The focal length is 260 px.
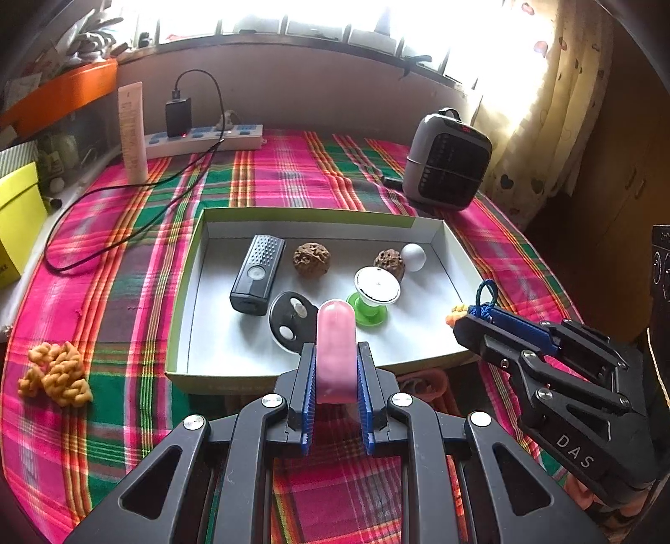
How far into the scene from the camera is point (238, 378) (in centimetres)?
11.8

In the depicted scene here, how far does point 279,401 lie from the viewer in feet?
0.255

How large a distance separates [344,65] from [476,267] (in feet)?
1.654

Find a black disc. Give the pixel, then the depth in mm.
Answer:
[291,320], 158 mm

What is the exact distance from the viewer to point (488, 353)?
110 mm

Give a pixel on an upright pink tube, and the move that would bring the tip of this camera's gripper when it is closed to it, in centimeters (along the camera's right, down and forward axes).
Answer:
[336,347], offset (0.1, -0.8, -2.2)

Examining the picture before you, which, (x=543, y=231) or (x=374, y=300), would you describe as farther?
(x=543, y=231)

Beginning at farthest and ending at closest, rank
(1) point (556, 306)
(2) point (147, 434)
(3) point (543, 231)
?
(3) point (543, 231) → (1) point (556, 306) → (2) point (147, 434)

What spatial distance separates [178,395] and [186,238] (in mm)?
148

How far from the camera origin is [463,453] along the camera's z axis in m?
0.061

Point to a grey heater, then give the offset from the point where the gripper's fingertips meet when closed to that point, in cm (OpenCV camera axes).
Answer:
(448, 168), offset (15.0, -18.8, 16.2)

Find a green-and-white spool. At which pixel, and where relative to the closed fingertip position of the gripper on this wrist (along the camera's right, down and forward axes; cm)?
(375, 295), offset (2.7, -2.7, 4.1)

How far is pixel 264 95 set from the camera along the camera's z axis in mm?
426

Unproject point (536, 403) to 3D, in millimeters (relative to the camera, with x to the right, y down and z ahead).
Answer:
(76, 45, 68)

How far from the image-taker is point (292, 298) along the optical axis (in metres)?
0.174

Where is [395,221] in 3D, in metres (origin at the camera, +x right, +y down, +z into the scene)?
(0.060, -0.063, 0.246)

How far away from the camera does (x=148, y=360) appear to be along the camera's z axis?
5.46 inches

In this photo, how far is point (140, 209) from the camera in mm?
231

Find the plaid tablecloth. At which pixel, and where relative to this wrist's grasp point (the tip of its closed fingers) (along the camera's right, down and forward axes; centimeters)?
(126, 268), offset (-19.0, -4.9, 4.9)

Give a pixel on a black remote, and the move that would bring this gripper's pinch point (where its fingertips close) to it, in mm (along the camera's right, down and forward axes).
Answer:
(256, 274), offset (-54, -42, 45)

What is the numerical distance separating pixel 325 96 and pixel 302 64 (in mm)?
97

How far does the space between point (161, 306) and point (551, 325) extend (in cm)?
27.0

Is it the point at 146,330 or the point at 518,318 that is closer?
the point at 518,318
